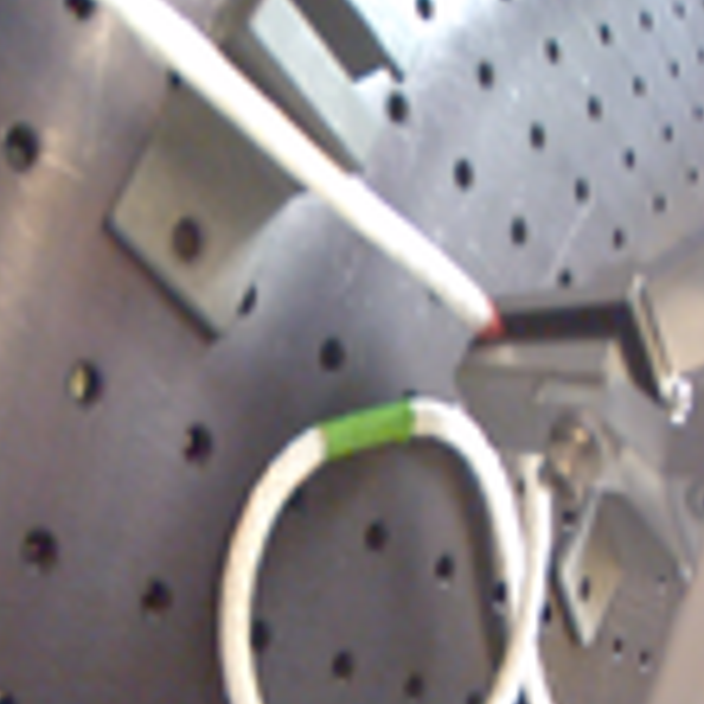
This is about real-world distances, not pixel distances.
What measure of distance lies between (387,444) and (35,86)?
0.312 feet

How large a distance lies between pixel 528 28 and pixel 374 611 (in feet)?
0.427

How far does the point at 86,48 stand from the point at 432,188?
0.086 metres

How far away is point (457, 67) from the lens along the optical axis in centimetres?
16.7

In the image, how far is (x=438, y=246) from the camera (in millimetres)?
164

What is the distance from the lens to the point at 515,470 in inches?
7.16

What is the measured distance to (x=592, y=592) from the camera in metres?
0.202

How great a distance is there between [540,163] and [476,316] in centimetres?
7.8

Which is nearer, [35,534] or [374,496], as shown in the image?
[35,534]

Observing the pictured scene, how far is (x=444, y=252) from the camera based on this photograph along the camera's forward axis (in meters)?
0.165

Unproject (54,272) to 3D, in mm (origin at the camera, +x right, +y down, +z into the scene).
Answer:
(-52, -11, 110)

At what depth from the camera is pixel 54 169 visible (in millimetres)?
109

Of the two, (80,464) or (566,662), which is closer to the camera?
(80,464)

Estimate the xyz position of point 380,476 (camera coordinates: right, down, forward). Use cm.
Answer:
(0.7, 2.2, 15.4)

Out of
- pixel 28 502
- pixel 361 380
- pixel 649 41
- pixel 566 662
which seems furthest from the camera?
pixel 649 41

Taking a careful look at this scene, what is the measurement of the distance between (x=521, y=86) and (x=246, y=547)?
0.124 metres

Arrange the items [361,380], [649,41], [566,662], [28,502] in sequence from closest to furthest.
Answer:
[28,502] < [361,380] < [566,662] < [649,41]

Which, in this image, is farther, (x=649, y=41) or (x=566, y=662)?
(x=649, y=41)

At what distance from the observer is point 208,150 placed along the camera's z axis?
12.4 cm

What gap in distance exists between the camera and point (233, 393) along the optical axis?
0.131 metres

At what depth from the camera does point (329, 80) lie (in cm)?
11.1

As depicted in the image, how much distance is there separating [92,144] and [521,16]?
0.420ft

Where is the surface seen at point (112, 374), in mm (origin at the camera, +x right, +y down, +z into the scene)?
(-43, 3, 116)
